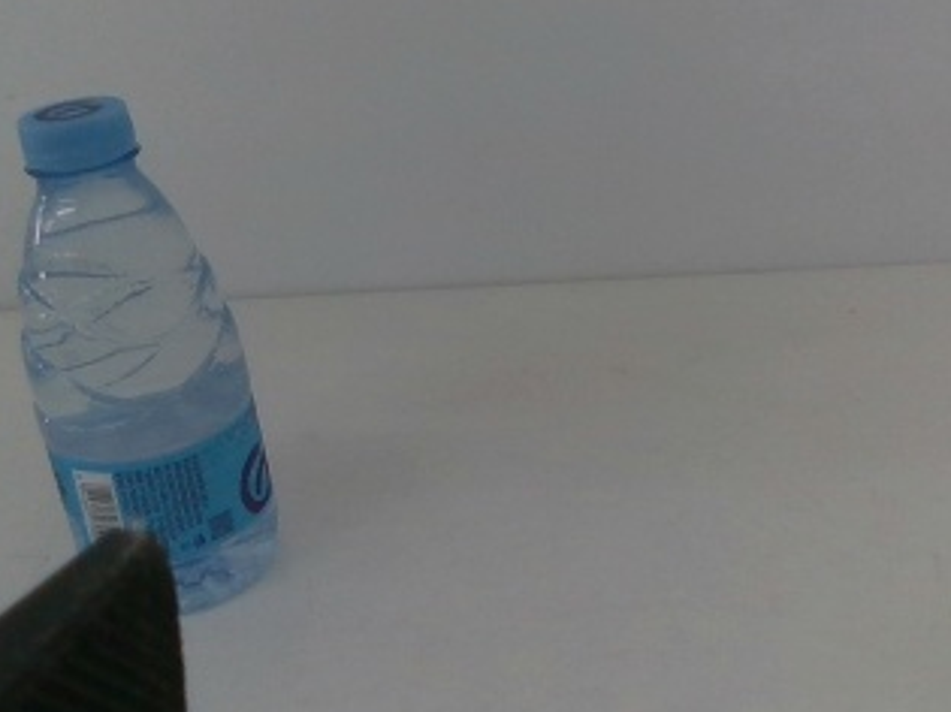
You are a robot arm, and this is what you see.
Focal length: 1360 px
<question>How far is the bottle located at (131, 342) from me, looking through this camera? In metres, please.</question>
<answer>It's about 0.404 metres away.</answer>
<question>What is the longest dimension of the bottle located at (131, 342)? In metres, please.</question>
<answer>It's about 0.165 metres long.</answer>
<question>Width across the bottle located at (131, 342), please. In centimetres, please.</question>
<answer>About 6.1 centimetres.</answer>
